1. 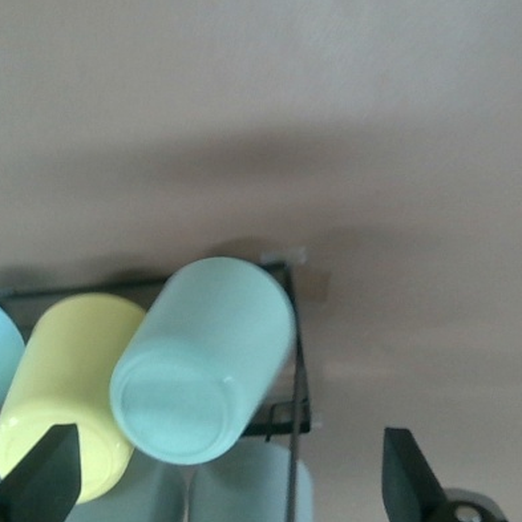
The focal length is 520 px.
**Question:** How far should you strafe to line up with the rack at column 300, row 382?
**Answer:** Right by 3.4 cm

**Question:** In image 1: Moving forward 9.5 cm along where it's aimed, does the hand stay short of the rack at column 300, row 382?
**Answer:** Yes

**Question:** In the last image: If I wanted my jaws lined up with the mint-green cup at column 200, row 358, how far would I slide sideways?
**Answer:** Left by 1.6 cm

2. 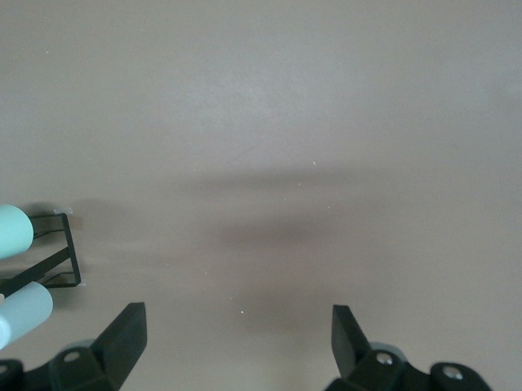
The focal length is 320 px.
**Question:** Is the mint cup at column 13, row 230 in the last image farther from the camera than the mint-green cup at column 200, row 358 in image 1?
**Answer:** Yes

